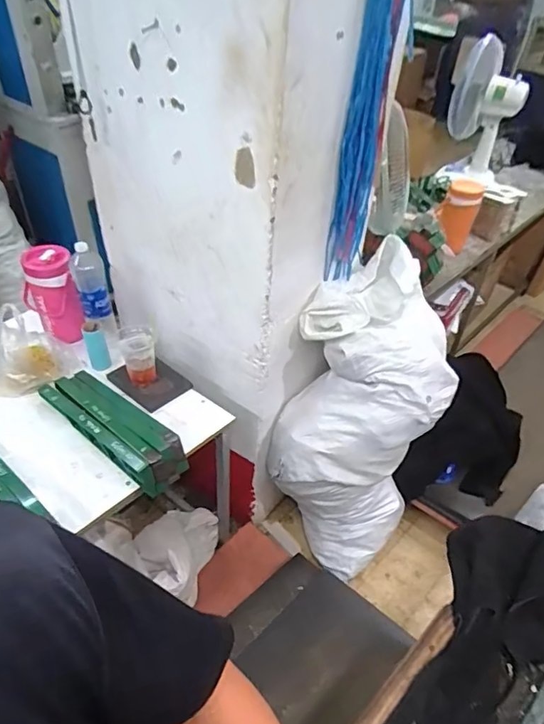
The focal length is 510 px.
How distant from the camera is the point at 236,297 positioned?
4.492 ft

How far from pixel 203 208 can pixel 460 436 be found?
3.755 ft

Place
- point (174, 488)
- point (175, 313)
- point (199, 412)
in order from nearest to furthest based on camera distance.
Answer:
point (199, 412) < point (175, 313) < point (174, 488)

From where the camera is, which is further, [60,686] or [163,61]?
[163,61]

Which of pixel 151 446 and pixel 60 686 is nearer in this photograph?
pixel 60 686

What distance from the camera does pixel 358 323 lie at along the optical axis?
1.431m

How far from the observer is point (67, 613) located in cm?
19.4

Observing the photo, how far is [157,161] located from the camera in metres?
1.320

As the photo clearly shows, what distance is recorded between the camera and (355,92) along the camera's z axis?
3.910ft

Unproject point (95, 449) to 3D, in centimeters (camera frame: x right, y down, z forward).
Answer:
(-44.8, 22.4, 124.2)

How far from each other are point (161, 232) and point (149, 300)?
0.748 ft

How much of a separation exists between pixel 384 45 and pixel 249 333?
24.95 inches

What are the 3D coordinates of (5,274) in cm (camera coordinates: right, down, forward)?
(-125.5, -38.0, 247.7)

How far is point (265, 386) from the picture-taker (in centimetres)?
153.1

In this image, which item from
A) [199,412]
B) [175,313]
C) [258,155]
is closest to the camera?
[258,155]

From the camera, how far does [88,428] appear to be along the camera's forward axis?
1.207 m

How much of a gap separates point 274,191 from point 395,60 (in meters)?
0.384

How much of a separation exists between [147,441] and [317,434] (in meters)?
0.539

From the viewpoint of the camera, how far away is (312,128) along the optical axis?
117.3cm

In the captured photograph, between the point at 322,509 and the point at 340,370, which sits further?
the point at 322,509

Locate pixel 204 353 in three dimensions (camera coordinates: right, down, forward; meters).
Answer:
(-0.212, -0.010, 1.596)

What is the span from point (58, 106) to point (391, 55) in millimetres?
1877

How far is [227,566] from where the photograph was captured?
65.28 inches
